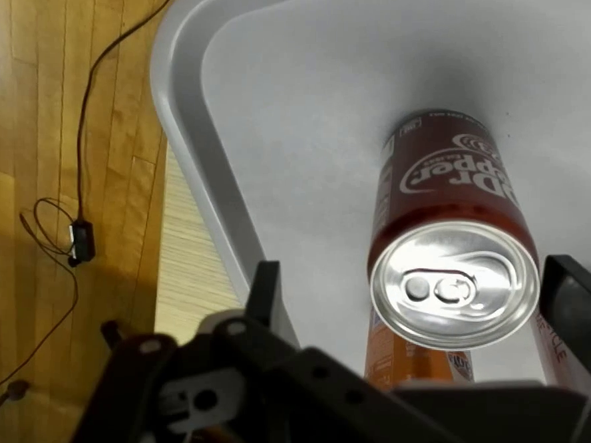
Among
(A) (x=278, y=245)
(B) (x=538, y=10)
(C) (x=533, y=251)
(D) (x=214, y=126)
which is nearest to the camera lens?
(C) (x=533, y=251)

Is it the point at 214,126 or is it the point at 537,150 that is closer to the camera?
the point at 537,150

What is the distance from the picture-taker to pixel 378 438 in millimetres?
73

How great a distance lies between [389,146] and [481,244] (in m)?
0.10

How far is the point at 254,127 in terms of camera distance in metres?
0.26

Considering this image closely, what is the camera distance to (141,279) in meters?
1.31

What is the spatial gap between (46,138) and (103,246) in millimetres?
295

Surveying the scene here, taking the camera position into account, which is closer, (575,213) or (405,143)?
(405,143)

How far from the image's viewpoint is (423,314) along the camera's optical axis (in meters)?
0.16

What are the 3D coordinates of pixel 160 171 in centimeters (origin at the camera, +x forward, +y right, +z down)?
(113.4, -30.6, -11.5)

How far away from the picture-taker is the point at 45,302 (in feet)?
4.69

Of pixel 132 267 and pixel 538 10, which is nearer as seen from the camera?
pixel 538 10

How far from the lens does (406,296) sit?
159 millimetres

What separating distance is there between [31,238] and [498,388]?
1424 millimetres

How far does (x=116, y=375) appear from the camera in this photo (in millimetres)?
100

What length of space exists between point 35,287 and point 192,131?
1.36 metres

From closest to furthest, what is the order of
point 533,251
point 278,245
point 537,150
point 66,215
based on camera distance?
point 533,251 < point 537,150 < point 278,245 < point 66,215

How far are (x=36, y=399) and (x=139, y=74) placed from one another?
1240 millimetres

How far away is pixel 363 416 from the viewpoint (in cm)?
8.0

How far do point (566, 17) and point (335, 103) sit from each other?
10.6 centimetres

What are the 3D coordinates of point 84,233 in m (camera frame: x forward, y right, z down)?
(1.231, -0.517, 0.029)

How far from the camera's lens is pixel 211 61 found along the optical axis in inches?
9.20

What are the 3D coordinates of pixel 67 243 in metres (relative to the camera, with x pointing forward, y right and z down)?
(1.299, -0.590, 0.058)
